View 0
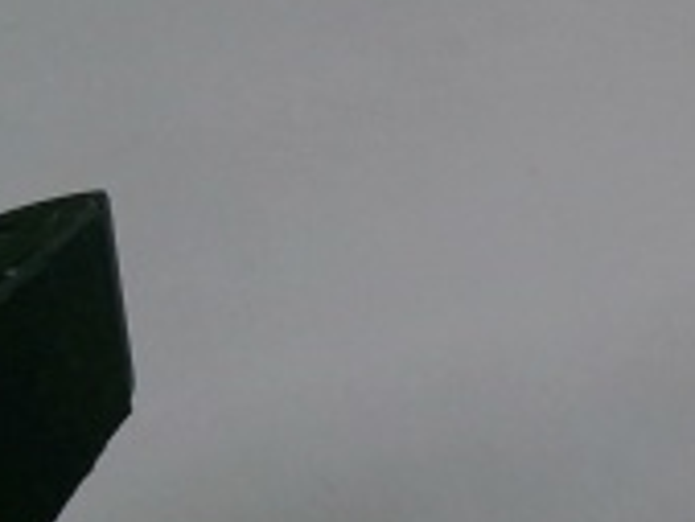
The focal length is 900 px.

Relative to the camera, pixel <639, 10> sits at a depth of 35.0 centimeters.
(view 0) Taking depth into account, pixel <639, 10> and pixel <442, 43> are 8.8 centimeters apart.
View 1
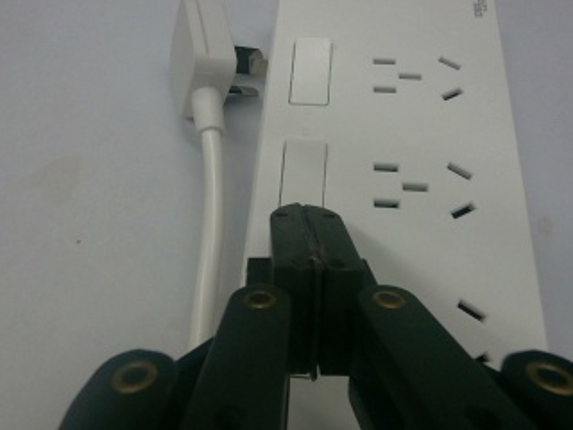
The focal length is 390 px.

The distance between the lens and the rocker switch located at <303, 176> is 12.5 centimeters.
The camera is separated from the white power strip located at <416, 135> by 13.2 centimeters.
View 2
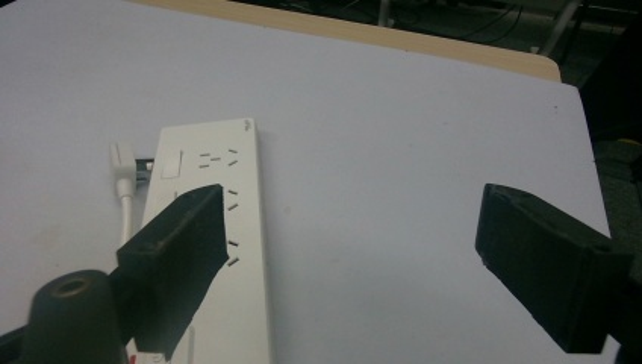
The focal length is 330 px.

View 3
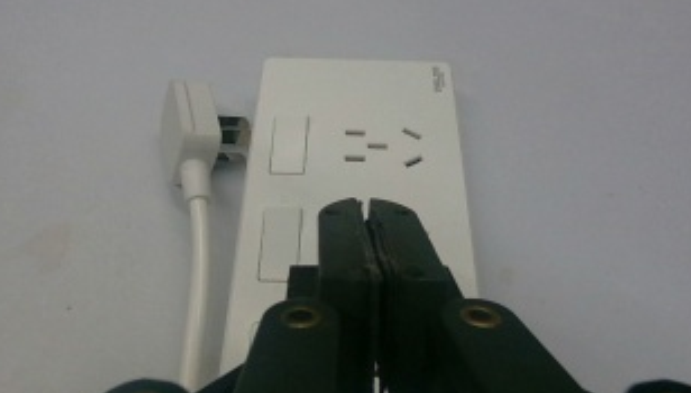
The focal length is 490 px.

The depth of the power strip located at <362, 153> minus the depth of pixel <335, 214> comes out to 9.8 centimeters.
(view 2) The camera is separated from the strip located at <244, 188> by 25.5 centimeters.
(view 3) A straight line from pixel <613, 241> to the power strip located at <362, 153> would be 11.2 centimeters long.
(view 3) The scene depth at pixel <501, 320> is 7.1 centimeters.
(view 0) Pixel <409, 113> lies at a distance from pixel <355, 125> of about 2.0 centimeters.
